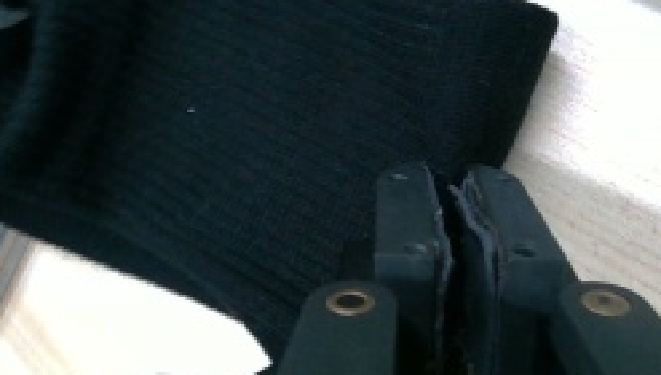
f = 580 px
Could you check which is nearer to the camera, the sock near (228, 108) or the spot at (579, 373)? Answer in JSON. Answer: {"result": "spot at (579, 373)"}
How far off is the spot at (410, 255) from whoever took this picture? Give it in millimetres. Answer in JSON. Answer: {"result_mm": 72}
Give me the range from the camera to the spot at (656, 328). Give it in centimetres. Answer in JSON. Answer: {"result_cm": 6.0}
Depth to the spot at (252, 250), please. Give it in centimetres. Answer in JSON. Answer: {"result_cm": 11.5}
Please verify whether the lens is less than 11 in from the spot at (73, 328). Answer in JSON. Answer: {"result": true}
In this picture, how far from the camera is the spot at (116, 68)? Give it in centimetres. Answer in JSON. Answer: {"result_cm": 14.1}
